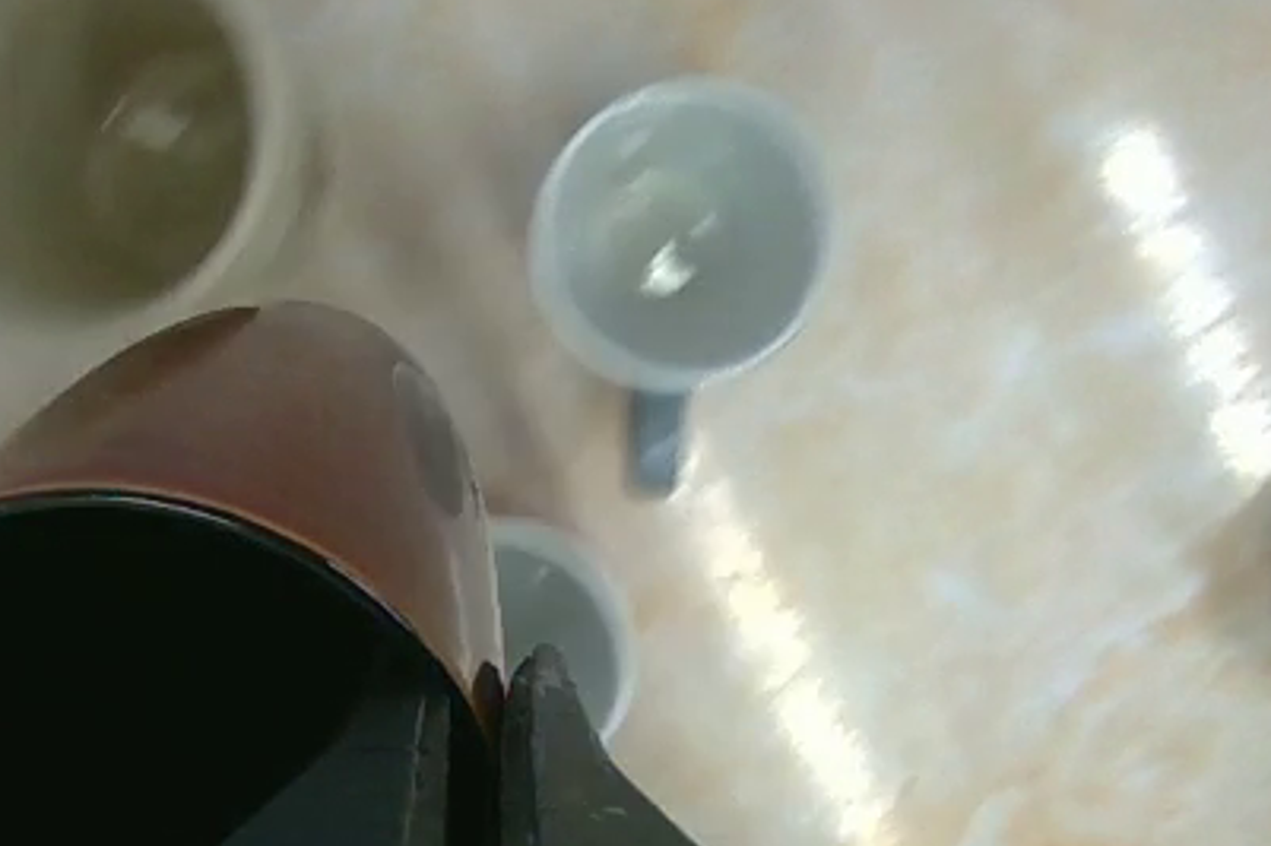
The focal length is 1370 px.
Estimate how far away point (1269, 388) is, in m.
0.394
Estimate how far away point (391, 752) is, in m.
0.106
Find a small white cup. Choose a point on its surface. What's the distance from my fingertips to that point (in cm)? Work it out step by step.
Where the fingertips would meet: at (472, 679), depth ≈ 14.9 cm
Small white cup: at (679, 207), depth ≈ 34.4 cm
Forward = object depth - fingertip depth = 34.4 - 14.9 = 19.5 cm
Right of the fingertips ≈ 5.2 cm
Down from the fingertips ≈ -9.3 cm
Total distance = sqrt(forward^2 + right^2 + down^2) = sqrt(19.5^2 + 5.2^2 + (-9.3)^2) = 22.2 cm
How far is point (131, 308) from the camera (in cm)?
27.9
